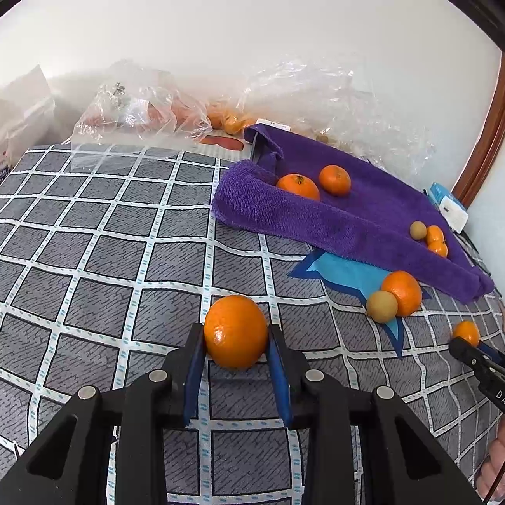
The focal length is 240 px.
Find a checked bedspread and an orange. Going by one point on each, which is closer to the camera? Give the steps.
Checked bedspread: pixel (91, 249), depth ≈ 14.3 cm
Orange: pixel (236, 331), depth ≈ 10.0 cm
Comparison: 10.0 < 14.3
Closer: orange
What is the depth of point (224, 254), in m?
0.165
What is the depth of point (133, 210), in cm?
17.7
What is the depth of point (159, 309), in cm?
12.7
